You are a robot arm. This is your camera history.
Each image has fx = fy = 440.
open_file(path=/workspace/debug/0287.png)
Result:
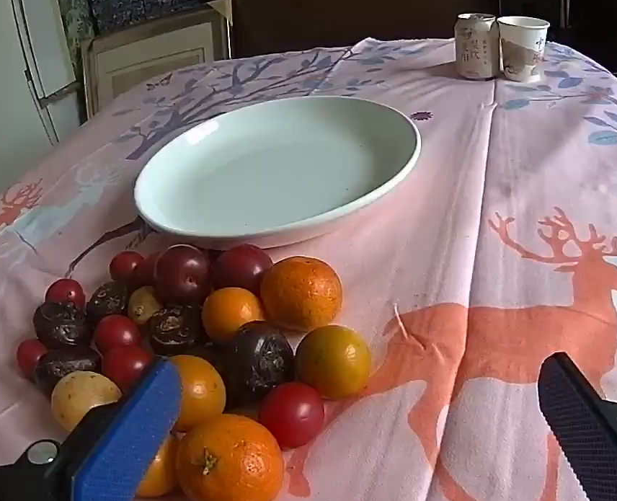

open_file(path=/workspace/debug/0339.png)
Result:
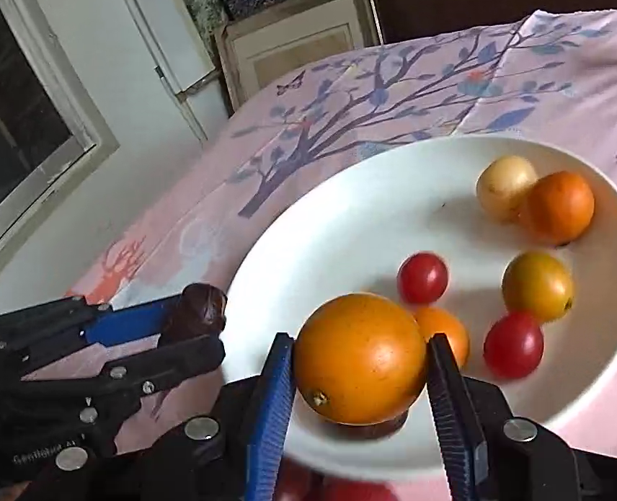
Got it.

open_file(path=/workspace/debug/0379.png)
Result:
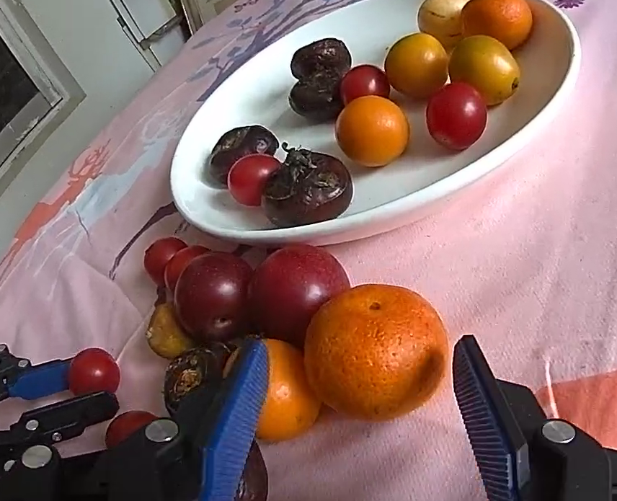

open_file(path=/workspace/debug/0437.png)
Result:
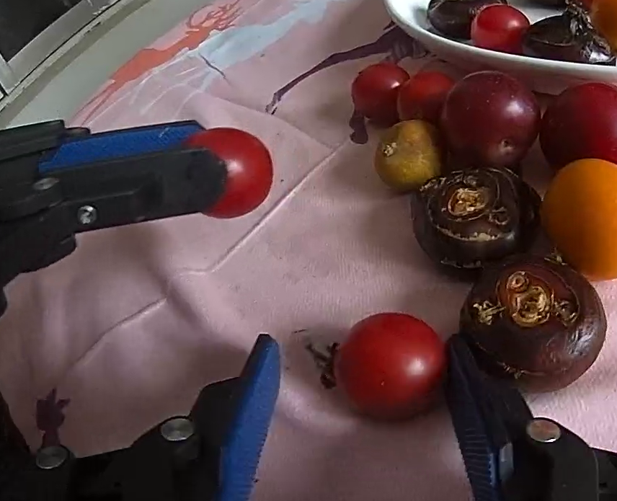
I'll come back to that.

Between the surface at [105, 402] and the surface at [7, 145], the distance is 4.0 inches.
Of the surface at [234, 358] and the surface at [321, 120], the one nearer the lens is the surface at [234, 358].
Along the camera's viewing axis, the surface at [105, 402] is 5.9 inches out.
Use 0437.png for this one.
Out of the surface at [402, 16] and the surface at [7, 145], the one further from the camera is the surface at [402, 16].
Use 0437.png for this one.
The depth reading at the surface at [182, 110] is 11.9 inches.
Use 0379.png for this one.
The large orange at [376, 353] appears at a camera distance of 4.9 inches.
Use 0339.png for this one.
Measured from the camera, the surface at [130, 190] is 55.2 inches away.
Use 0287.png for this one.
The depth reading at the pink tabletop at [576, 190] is 12.2 inches.
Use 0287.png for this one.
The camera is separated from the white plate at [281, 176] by 16.0 inches.
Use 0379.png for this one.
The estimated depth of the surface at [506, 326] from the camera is 5.7 inches.
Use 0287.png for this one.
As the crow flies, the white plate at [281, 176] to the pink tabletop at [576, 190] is 10.3 inches.
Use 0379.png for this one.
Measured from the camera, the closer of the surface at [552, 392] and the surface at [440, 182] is the surface at [552, 392].
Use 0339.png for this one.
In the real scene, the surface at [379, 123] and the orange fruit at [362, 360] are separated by 16.0 inches, point to point.
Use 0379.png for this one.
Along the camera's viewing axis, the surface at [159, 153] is 15.7 inches out.
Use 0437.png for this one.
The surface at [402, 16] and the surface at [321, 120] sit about 2.8 inches from each other.
